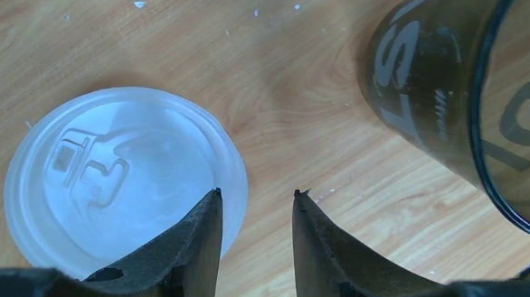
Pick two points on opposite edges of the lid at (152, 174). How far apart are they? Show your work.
Real size ≈ 10.2 cm
Opposite edges: (4, 199), (242, 159)
Size in the image = √((242 − 4)² + (199 − 159)²) = 241 px
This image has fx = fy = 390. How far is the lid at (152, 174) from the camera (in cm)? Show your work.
Distance from the camera = focal length × real size / size in the image = 390 × 10.2 / 241 = 16.5 cm
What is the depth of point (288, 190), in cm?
19.0
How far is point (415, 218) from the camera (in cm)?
20.9
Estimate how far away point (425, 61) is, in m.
0.115
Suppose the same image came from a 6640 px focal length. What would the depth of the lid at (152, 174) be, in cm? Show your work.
Distance from the camera = focal length × real size / size in the image = 6640 × 10.2 / 241 = 281.0 cm
